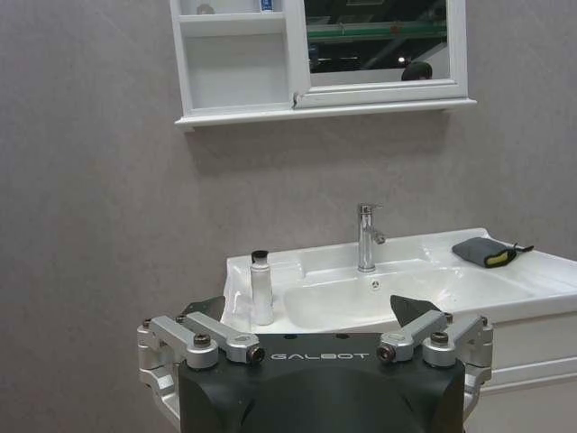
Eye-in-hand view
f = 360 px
Report the depth difference of the chrome tap seen at column 366, row 236 with respect to the dark cap seen at column 260, row 254.
(1) 18.7cm
(2) 45.8cm
(3) 29.2cm
Answer: 3
Tell me the distance from the viewpoint to pixel column 283, row 142.
(1) 14.2cm
(2) 27.2cm
(3) 52.1cm
(4) 99.9cm
Answer: 4
Depth reading at pixel column 345, row 96?
(1) 133.0cm
(2) 89.1cm
Answer: 2
